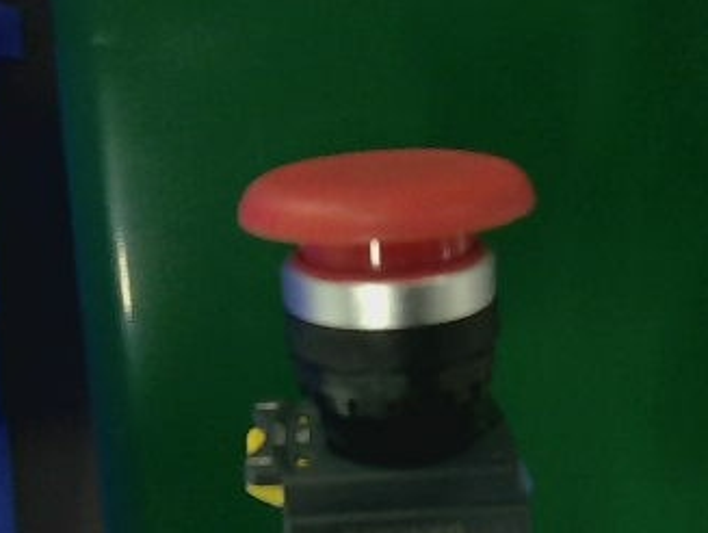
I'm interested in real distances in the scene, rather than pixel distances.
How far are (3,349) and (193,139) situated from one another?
0.379 feet

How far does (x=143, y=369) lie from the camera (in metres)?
0.22

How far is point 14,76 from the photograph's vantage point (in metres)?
0.28

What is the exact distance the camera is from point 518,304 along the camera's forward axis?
8.84 inches

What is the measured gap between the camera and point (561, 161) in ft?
0.72

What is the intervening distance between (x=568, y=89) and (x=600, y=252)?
3.6cm

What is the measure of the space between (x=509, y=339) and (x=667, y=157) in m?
0.05

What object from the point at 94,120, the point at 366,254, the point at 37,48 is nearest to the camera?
the point at 366,254

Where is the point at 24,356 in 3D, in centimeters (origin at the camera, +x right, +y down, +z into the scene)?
(-9.8, 2.7, 29.5)

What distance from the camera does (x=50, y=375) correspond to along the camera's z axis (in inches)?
11.66

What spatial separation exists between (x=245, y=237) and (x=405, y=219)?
0.10 metres

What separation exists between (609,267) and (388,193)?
114mm

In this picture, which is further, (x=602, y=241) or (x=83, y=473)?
(x=83, y=473)

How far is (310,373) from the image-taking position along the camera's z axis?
0.436 ft

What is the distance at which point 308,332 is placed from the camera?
0.13 m

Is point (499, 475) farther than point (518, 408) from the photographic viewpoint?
No

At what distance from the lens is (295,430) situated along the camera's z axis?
139 mm

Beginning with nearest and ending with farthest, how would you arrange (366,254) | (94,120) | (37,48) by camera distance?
(366,254) < (94,120) < (37,48)

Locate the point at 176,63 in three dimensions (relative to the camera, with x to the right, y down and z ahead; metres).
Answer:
(-0.038, -0.043, 0.215)

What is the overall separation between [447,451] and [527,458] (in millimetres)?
102

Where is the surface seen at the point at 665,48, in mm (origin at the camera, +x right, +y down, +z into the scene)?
(67, -47, 218)

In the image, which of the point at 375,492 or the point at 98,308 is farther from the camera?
the point at 98,308

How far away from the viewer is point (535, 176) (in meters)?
0.22
